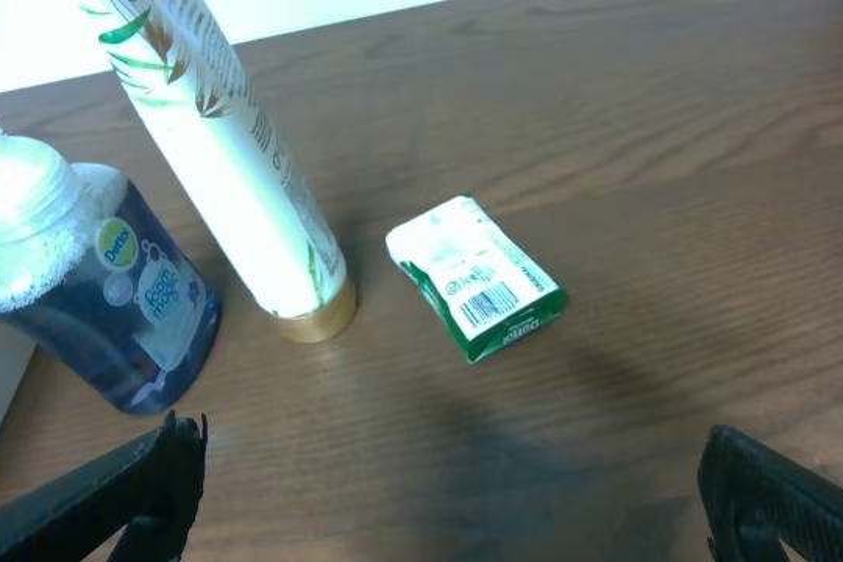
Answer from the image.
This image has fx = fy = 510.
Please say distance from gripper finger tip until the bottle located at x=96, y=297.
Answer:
approx. 18.5cm
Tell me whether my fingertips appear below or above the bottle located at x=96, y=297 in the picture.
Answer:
below
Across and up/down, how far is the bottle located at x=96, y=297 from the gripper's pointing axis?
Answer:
14.6cm left; 2.2cm down
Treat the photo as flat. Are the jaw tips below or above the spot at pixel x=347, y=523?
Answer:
above
